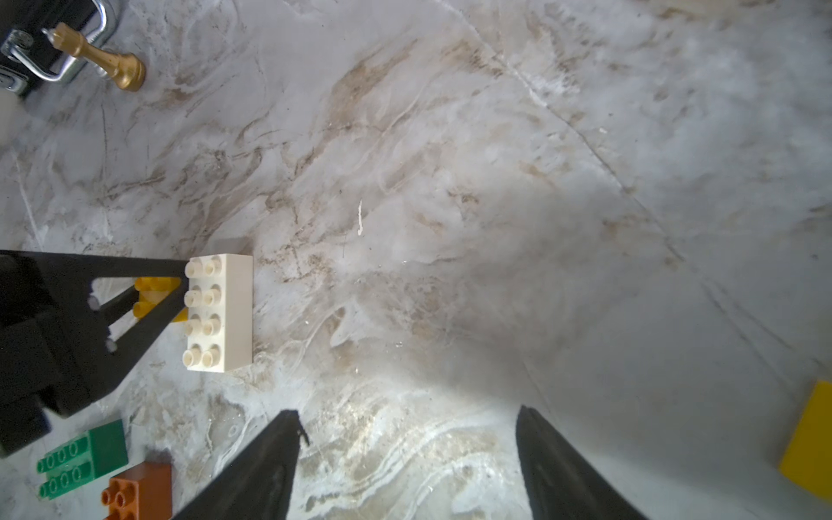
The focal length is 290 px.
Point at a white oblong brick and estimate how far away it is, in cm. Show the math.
Position in the image: (221, 312)
Endpoints: (187, 312), (252, 313)
Size in the image = sqrt((252 - 187)^2 + (313 - 312)^2) = 65 px
Actual size ≈ 3.8 cm
Depth = focal length * actual size / size in the image = 290 * 3.8 / 65 = 17.0 cm
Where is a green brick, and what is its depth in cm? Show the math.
Position in the image: (86, 457)
Endpoints: (72, 439), (91, 481)
Size in the image = sqrt((91 - 72)^2 + (481 - 439)^2) = 46 px
Actual size ≈ 3.2 cm
Depth = focal length * actual size / size in the image = 290 * 3.2 / 46 = 20.2 cm
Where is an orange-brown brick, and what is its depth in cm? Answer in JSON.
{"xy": [140, 493], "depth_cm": 18.5}
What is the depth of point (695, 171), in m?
0.111
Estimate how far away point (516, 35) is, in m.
0.139
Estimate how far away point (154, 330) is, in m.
0.163
